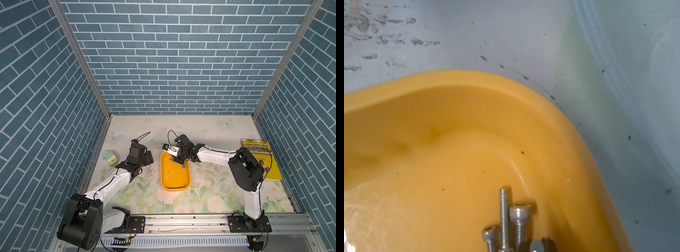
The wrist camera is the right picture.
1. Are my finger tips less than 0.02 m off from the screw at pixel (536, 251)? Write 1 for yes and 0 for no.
1
